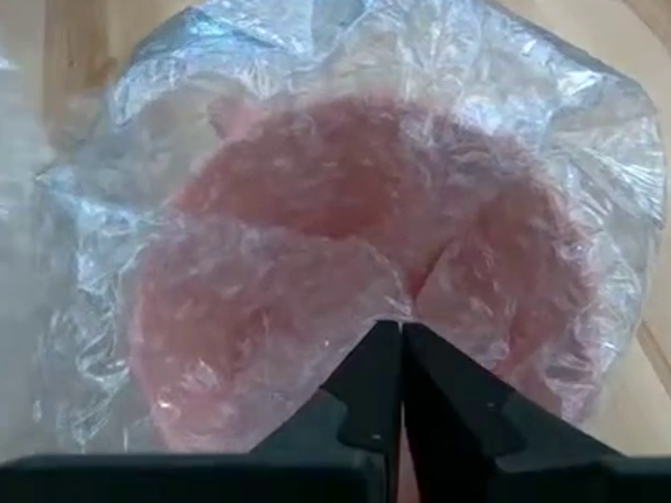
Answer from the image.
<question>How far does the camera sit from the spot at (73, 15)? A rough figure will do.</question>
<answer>33 cm</answer>
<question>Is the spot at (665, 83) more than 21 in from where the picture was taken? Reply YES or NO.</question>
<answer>NO</answer>
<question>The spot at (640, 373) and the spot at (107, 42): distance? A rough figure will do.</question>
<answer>32 cm</answer>
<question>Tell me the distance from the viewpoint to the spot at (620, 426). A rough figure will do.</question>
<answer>17 cm</answer>
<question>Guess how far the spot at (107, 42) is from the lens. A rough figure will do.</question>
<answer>31 cm</answer>
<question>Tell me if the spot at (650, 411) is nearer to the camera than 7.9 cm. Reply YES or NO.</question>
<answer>NO</answer>
